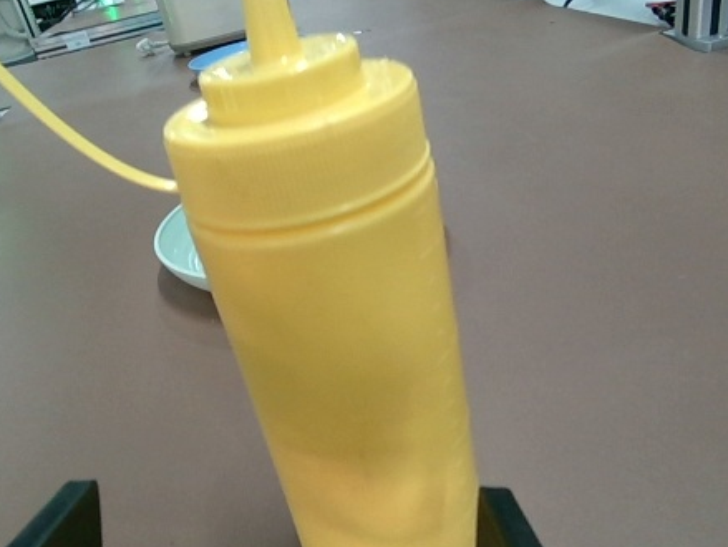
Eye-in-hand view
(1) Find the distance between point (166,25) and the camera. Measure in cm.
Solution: ~120.8 cm
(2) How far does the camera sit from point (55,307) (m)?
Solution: ~0.433 m
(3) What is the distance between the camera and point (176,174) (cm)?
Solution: ~14.4 cm
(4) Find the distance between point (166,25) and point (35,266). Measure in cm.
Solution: ~85.8 cm
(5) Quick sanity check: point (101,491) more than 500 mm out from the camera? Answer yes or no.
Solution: no
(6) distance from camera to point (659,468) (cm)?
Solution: ~24.1 cm
